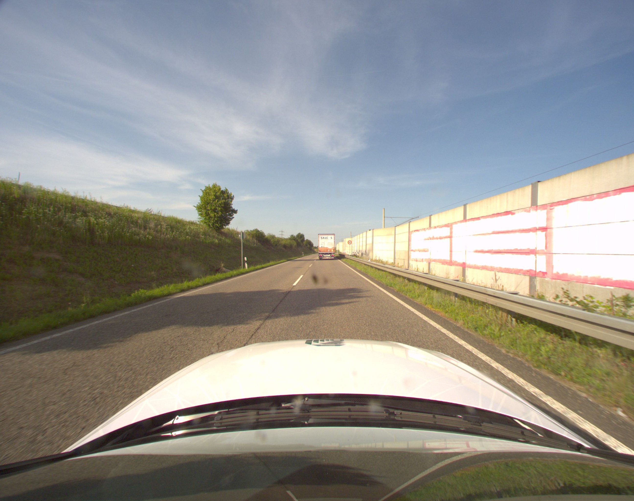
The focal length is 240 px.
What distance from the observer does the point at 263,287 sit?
32.8 feet

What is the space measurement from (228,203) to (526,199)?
28.1 m

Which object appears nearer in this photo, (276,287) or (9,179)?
(276,287)

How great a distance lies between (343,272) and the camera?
53.6 feet

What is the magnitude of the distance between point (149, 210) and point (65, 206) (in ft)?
23.9

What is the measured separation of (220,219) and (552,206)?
97.6ft

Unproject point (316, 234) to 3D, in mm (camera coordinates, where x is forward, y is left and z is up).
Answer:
(35752, 693, 2221)

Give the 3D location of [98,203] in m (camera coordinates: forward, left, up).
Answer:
(14.74, 13.83, 2.80)

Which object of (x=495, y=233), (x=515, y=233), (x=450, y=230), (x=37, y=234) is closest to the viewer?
(x=37, y=234)

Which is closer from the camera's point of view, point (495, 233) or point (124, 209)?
point (495, 233)

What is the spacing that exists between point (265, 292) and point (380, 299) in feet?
13.5

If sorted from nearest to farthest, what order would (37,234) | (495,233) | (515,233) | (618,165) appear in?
(618,165)
(37,234)
(515,233)
(495,233)

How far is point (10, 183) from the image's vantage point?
11.4 m

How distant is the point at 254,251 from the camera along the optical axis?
113 feet

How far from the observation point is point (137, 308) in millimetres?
6268

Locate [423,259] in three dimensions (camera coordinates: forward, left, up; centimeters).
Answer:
(2167, -932, -97)

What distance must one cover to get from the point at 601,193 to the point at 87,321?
14977 millimetres

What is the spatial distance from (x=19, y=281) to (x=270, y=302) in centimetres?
753

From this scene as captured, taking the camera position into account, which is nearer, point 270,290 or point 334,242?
point 270,290

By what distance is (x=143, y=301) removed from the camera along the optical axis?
23.2 ft

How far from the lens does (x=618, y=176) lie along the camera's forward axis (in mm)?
7375

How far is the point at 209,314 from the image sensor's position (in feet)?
18.5

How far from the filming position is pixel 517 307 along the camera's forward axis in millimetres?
4055
